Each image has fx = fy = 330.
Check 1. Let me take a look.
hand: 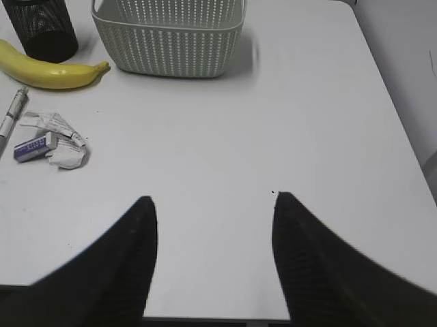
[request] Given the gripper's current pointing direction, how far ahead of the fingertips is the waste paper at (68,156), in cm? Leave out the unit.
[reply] 26.3
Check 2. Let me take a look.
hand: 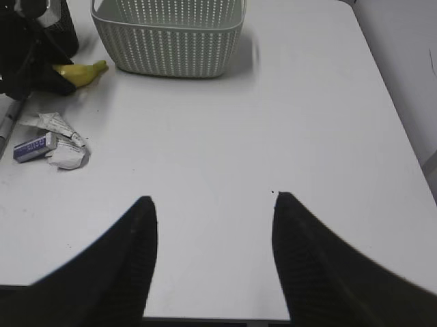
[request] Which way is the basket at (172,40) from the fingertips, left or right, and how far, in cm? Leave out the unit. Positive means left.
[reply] 5.1
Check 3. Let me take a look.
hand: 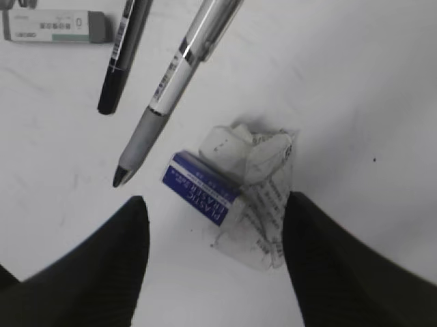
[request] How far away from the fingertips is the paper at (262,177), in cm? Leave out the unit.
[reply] 5.3
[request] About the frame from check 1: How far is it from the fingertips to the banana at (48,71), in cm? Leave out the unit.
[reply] 41.9
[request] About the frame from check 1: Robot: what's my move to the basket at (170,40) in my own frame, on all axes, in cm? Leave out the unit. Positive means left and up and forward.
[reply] 5.3, 2.4, 35.3
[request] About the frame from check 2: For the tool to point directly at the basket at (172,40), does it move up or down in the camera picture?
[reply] up
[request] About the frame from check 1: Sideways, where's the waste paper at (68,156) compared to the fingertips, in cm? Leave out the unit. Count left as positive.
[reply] 17.0
